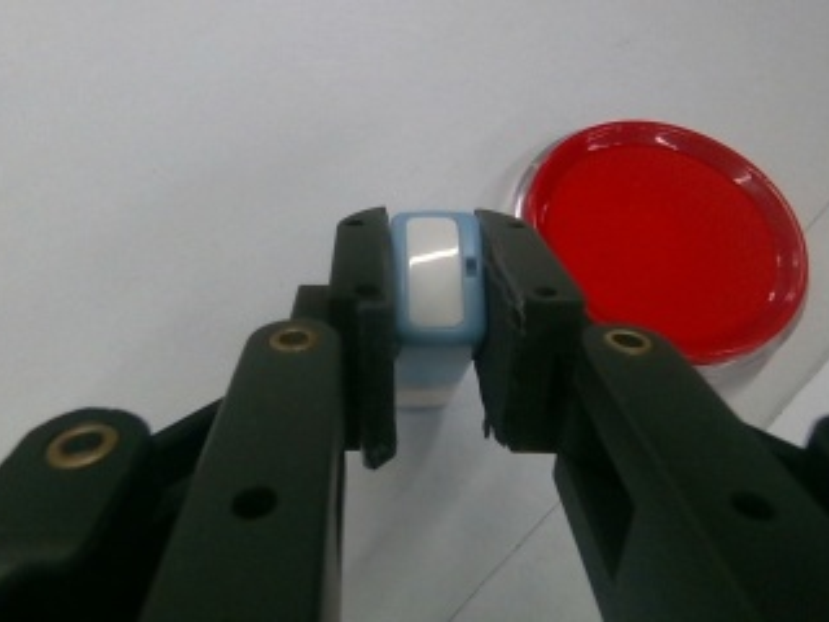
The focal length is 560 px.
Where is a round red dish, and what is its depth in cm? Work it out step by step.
Pixel: (664, 218)
Edge pixels: (534, 179), (803, 293)
Size in the image = √((803 - 534)² + (293 - 179)²) = 292 px
Real size ≈ 7.5 cm
Depth = focal length × real size / size in the image = 560 × 7.5 / 292 = 14.4 cm
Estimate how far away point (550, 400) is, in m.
0.089
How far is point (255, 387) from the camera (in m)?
0.069
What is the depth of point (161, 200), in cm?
16.5
